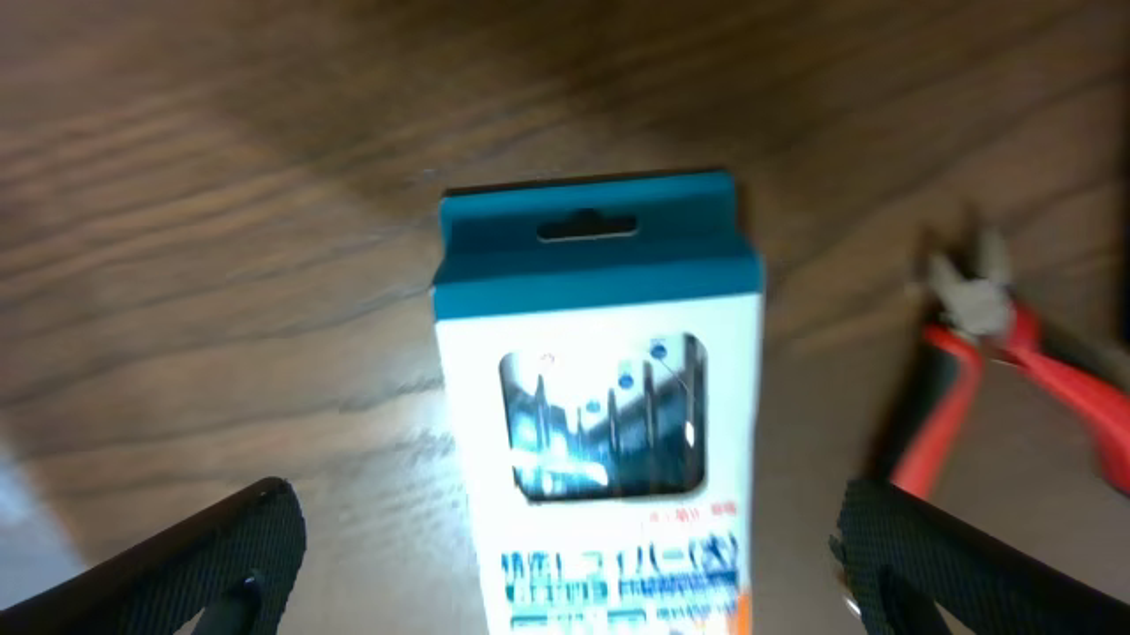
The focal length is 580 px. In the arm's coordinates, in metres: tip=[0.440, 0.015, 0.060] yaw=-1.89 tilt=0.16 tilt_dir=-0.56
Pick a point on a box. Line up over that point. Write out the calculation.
Box: at (597, 290)
Where the gripper would land: (553, 404)
Error right in the picture ≈ 0.010 m
Error up in the picture ≈ 0.030 m
Picture right, in the arm's axes = (cos(yaw), sin(yaw)) = (cos(-1.89), sin(-1.89)) = (-0.314, -0.949)
Picture up, in the arm's axes = (-sin(yaw), cos(yaw)) = (0.949, -0.314)
Move = error right × picture right + error up × picture up = 0.010 × (-0.314, -0.949) + 0.030 × (0.949, -0.314) = (0.025, -0.019) m
Target = tip + move = (0.440, 0.015) + (0.025, -0.019) = (0.465, -0.004) m
Length of the move = √(0.025² + (-0.019)²) = 0.031 m
Lined up to begin with (within 0.02 m)? 0.031 ≥ 0.02, so no
